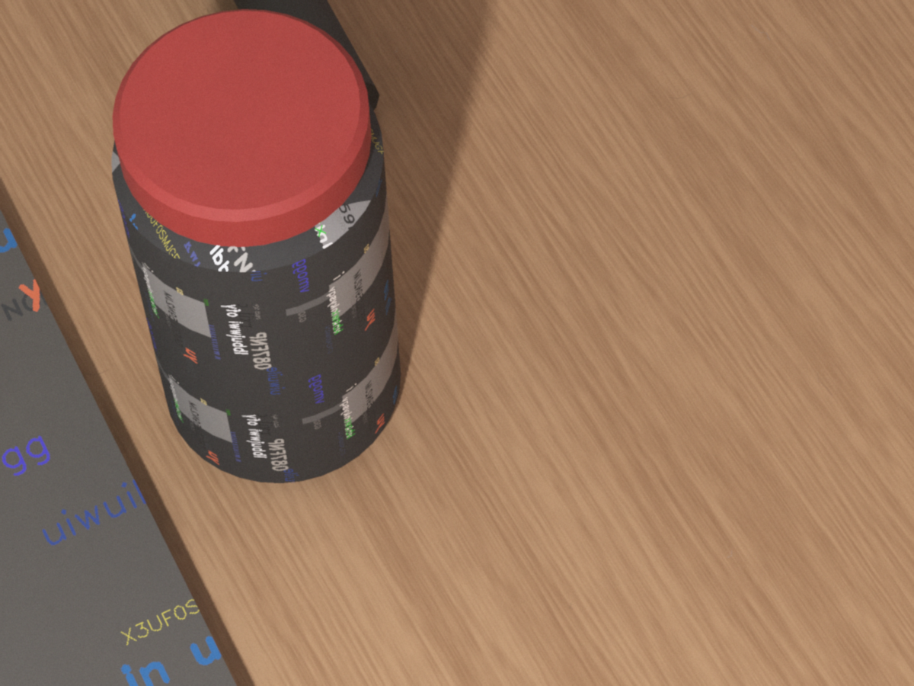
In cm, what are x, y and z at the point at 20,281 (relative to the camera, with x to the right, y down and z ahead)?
(-12.2, -1.7, 73.8)

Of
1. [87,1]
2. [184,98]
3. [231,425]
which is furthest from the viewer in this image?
[87,1]

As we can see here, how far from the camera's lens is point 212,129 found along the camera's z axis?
24.17 inches

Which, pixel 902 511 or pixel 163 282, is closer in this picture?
pixel 163 282

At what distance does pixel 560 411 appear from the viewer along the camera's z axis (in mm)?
730

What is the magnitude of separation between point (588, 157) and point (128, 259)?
137 mm

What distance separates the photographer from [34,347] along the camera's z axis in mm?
727

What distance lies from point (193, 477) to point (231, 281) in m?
0.114

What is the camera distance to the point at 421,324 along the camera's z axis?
74.5 centimetres

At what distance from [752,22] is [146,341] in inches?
8.17

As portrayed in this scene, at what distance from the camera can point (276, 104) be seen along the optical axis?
0.617m

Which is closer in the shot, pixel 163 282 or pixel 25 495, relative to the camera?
pixel 163 282

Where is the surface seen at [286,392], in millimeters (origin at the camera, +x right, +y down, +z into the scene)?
(-43, 13, 670)

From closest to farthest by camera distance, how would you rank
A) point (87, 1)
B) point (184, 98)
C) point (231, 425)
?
point (184, 98) → point (231, 425) → point (87, 1)

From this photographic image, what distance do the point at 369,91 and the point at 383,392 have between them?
0.104 metres

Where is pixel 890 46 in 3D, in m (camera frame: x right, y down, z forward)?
(0.130, -0.089, 0.789)

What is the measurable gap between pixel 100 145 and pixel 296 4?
0.071 m

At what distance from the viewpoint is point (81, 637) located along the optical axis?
684 mm

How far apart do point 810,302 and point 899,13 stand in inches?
4.19

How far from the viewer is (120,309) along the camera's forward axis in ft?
2.457

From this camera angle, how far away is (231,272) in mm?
618

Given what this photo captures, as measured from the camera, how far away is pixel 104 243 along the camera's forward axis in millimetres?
760
